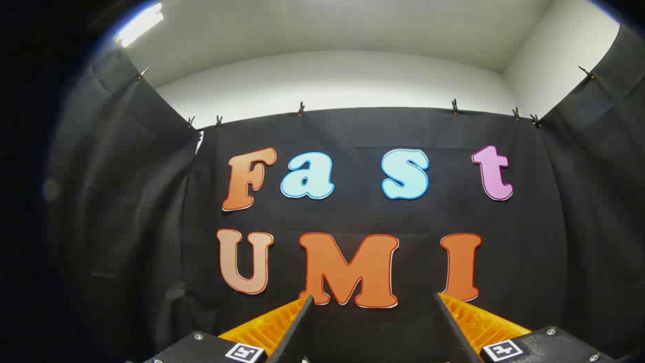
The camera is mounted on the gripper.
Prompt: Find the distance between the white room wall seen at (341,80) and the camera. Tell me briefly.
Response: Around 2.0 m.

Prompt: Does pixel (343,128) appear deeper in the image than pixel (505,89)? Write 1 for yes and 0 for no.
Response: 0

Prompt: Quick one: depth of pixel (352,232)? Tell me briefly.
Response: 0.8 m.

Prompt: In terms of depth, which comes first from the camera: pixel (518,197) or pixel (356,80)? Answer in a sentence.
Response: Pixel (518,197) is in front.

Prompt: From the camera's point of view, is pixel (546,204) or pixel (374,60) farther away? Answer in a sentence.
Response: I'd go with pixel (374,60).

